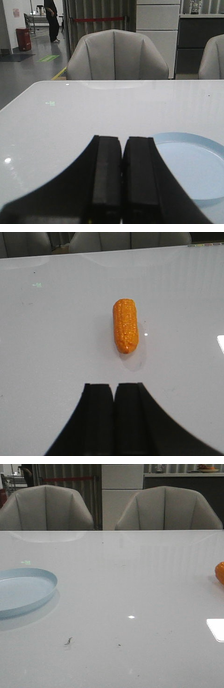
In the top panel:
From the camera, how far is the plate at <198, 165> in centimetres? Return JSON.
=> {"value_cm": 40.8}
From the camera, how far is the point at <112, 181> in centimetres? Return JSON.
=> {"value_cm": 8.2}
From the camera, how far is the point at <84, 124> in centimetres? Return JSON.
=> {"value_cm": 56.7}
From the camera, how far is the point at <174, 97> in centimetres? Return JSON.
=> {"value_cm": 72.1}
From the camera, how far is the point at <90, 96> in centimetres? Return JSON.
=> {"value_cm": 74.4}
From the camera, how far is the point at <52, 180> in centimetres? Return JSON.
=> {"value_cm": 7.9}
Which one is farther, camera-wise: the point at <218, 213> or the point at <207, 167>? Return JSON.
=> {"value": "point at <207, 167>"}
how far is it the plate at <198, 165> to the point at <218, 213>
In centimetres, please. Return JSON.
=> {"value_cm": 10.5}
